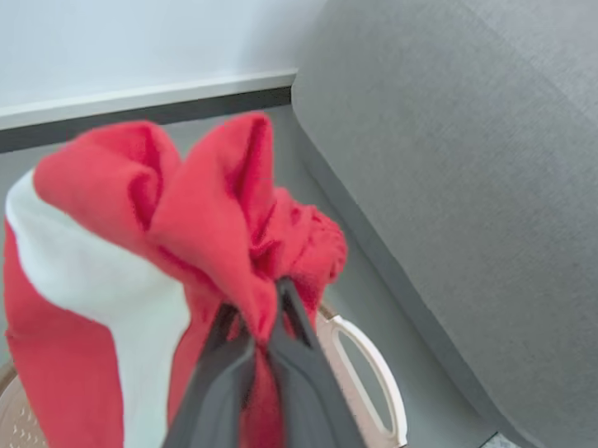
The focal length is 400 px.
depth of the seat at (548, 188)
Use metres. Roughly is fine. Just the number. 0.34
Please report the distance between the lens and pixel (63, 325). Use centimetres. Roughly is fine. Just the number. 10
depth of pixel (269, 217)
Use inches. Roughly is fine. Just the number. 4
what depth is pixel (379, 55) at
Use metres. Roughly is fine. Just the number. 0.44
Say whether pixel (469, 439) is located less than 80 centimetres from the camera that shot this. yep
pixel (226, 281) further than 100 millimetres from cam nope
